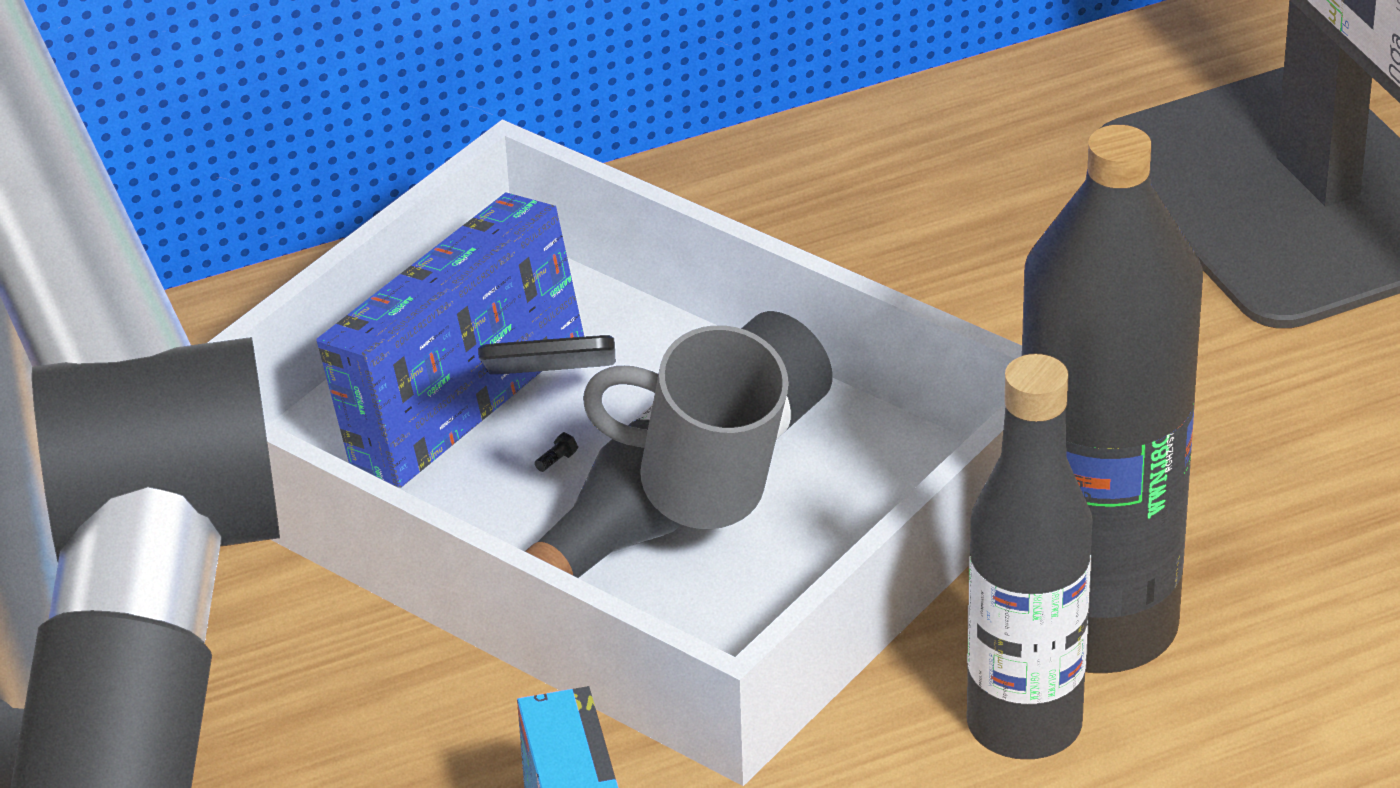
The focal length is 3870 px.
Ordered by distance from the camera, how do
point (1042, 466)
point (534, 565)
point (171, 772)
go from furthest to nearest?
point (534, 565) → point (1042, 466) → point (171, 772)

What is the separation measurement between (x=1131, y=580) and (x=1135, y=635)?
0.132 ft

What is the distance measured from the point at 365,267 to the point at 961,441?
356mm

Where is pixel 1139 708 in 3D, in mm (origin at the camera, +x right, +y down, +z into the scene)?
(228, 163, 2005)

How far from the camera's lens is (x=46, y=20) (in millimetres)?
2280

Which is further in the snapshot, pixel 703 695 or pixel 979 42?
pixel 979 42

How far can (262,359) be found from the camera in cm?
216.8

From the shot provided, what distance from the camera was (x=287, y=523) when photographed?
2106 mm

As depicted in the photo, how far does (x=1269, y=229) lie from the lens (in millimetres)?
2297

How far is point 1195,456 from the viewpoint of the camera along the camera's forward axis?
7.076 feet

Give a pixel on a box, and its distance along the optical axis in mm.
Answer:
(435, 333), 2133 mm

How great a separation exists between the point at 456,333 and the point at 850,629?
0.301 m

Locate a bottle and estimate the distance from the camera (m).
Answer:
[1029, 577], 1.898 m

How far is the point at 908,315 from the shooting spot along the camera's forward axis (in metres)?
2.144

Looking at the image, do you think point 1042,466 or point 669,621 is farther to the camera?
point 669,621

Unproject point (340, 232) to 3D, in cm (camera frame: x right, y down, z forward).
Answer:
(-22.9, -10.3, 246.6)

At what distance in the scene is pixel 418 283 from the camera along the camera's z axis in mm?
2145

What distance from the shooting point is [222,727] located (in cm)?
201.4

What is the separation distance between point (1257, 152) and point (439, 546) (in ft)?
2.042
